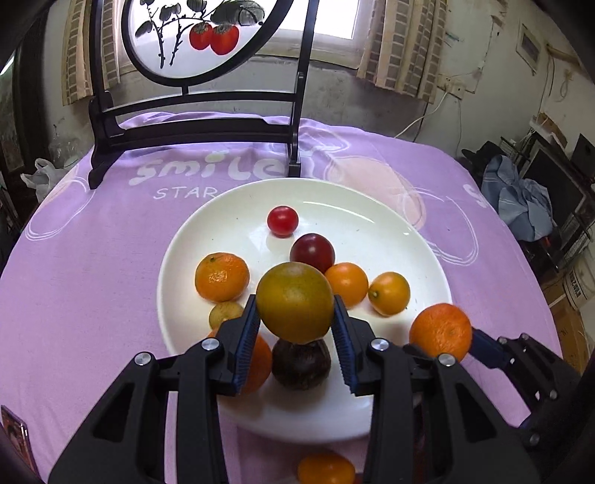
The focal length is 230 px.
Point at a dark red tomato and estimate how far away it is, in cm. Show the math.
Pixel: (282, 220)
Opposite edges: (273, 233), (291, 208)
Size in the image = √((291 − 273)² + (233 − 208)²) = 31 px
Real size ≈ 3.0 cm
Depth = focal length × real size / size in the image = 230 × 3.0 / 31 = 22.3 cm
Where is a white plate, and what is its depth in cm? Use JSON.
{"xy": [366, 234], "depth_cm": 24.8}
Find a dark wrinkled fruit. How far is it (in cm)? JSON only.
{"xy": [300, 367], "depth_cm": 13.1}
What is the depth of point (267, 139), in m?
0.323
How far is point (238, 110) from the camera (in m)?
0.832
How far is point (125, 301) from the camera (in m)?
0.164
